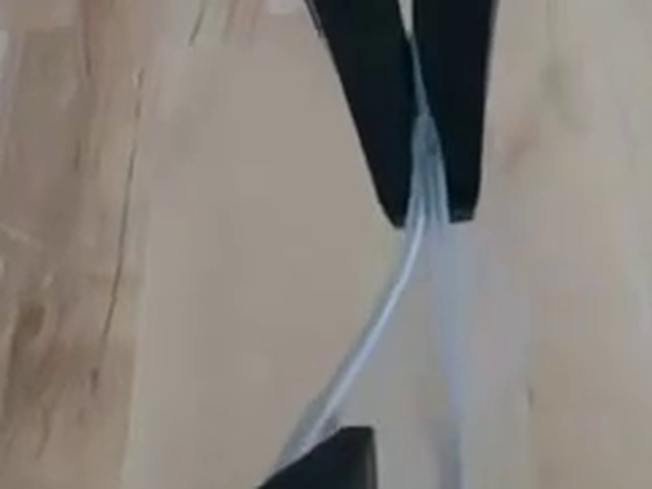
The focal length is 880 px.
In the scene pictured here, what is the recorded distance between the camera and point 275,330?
31.4cm

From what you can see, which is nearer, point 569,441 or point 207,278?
point 569,441

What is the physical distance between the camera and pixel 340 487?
0.283 feet

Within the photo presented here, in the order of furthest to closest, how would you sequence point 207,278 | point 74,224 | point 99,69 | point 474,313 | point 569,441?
point 99,69 > point 74,224 > point 207,278 > point 474,313 > point 569,441

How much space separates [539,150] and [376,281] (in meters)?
0.088

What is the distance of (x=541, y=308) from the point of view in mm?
305

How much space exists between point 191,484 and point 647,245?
18.2 centimetres

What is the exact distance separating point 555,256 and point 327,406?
10.1 cm

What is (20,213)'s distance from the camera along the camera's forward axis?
1.174ft

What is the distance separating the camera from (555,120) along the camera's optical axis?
0.354m

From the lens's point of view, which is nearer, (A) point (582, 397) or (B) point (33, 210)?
(A) point (582, 397)

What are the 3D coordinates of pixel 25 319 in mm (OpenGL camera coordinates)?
(-105, -27, -329)

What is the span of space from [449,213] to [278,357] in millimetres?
213

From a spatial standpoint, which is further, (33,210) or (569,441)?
(33,210)

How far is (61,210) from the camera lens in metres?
0.357

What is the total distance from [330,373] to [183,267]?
71 mm

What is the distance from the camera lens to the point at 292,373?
30.4cm

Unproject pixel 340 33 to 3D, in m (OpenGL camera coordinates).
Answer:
(0.002, 0.024, -0.102)

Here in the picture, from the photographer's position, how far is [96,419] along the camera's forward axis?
0.303m

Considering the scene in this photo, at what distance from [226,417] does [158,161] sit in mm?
117

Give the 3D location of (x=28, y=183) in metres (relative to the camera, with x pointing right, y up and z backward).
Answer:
(-0.114, 0.023, -0.366)

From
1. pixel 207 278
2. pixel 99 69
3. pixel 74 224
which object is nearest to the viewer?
pixel 207 278

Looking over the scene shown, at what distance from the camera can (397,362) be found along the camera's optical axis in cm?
30.0
